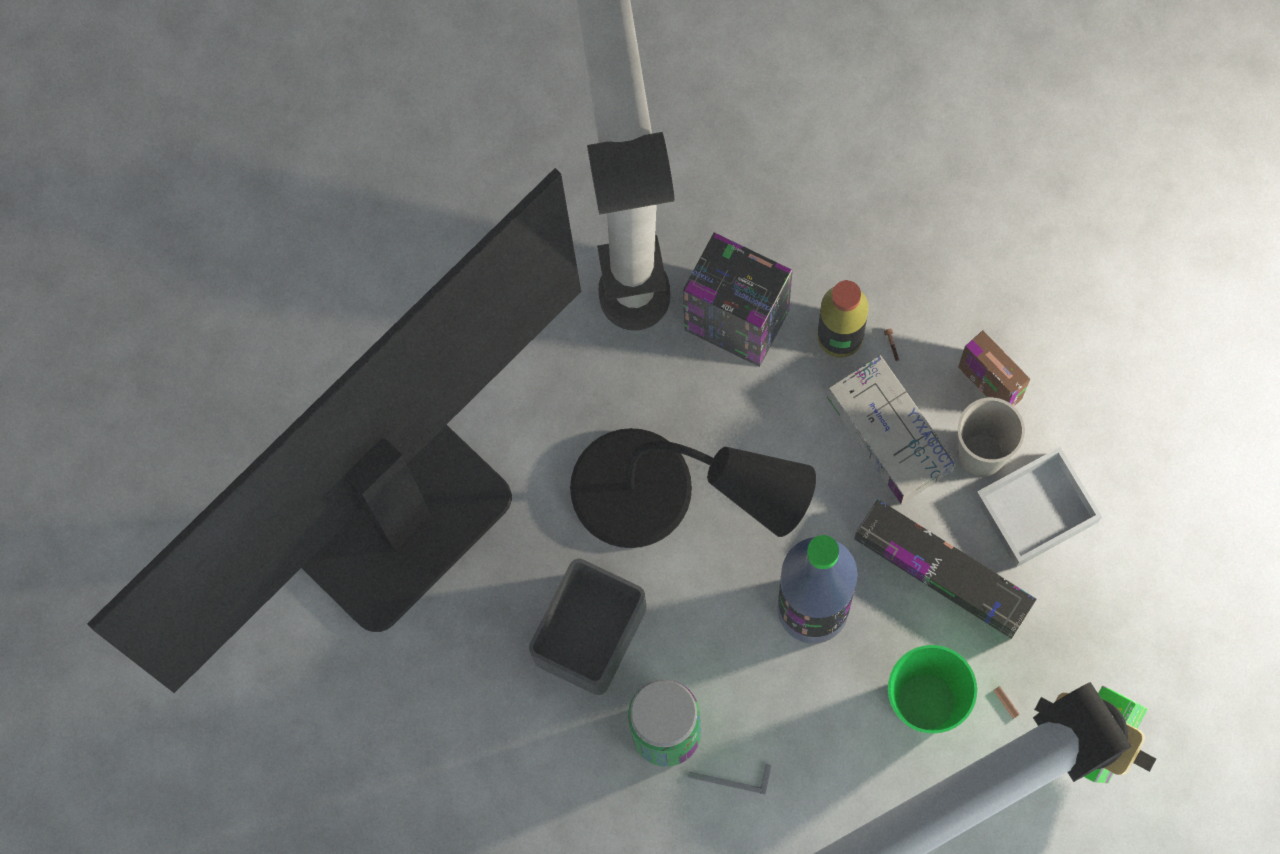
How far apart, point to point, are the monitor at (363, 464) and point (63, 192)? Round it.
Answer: About 61 cm.
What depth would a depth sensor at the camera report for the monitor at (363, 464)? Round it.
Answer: About 262 cm from the camera.
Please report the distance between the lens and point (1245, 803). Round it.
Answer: 279 cm from the camera.
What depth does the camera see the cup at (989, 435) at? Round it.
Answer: I'd say 289 cm.
